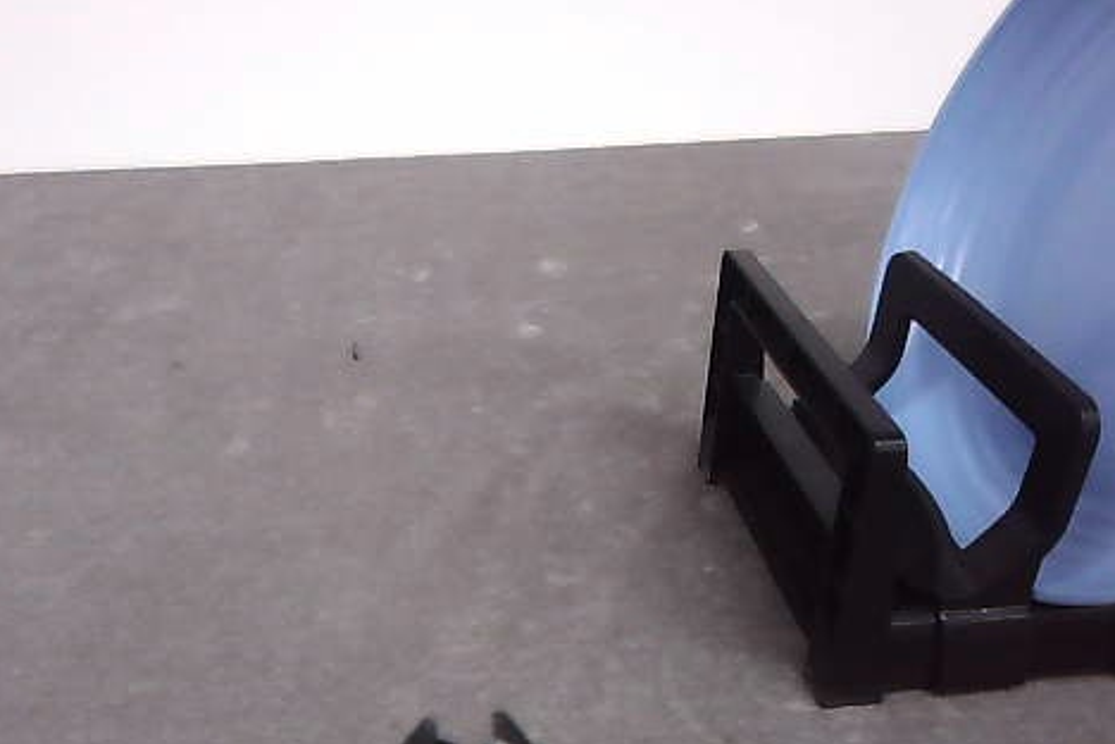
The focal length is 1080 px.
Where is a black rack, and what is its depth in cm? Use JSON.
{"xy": [901, 609], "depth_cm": 27.8}
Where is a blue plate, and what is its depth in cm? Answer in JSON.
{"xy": [1049, 191], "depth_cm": 33.9}
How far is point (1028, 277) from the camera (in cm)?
34.2
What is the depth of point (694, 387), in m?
0.428
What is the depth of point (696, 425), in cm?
40.3
